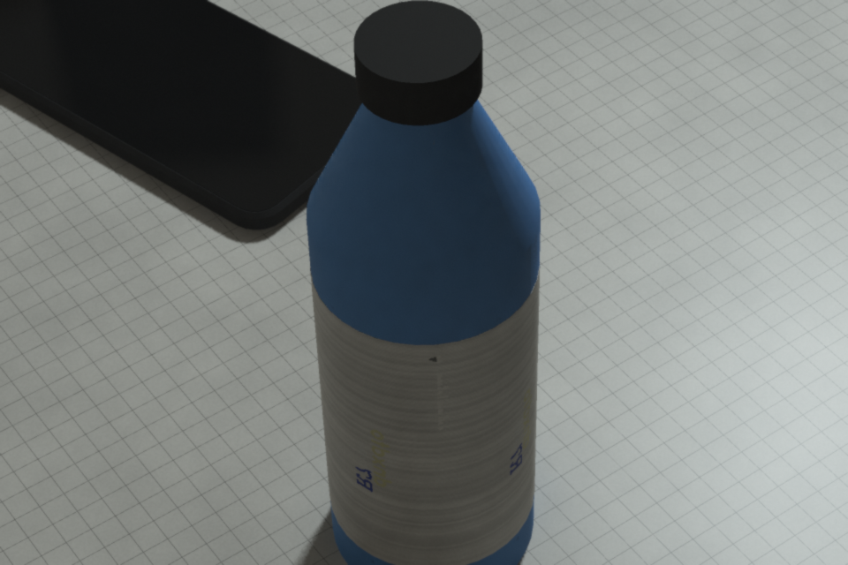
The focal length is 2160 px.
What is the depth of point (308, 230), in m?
0.536
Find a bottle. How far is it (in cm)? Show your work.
Position in the image: (426, 305)
Endpoints: (311, 282), (539, 282)
Size in pixels = 539 - 311 = 228 px
True size ≈ 5.7 cm
Distance from the camera = focal length × true size / size in pixels = 2160 × 5.7 / 228 = 54.0 cm
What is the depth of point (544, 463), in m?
0.643
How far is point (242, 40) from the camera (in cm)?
77.1
